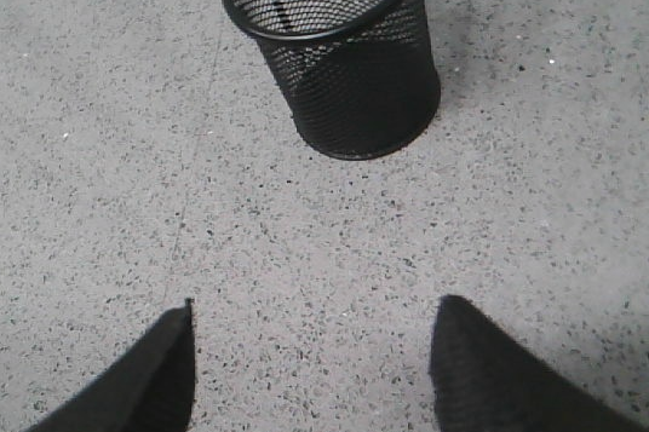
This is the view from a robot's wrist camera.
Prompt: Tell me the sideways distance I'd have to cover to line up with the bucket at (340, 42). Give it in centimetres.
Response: 1.2 cm to the right

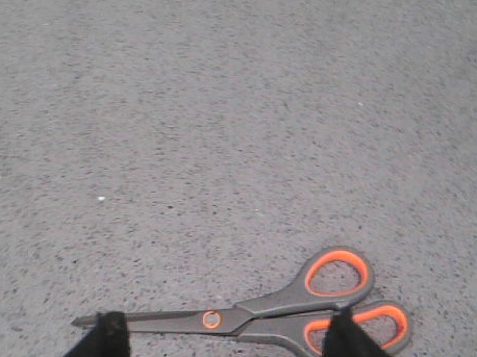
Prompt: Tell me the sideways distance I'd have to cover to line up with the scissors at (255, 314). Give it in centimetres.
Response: 1.8 cm to the right

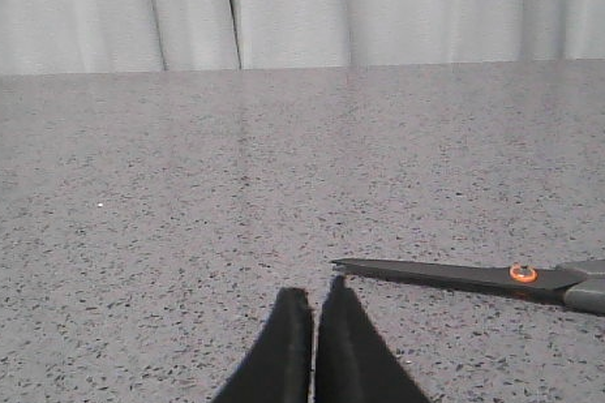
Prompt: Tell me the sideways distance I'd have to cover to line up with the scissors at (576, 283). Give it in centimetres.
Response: 10.9 cm to the right

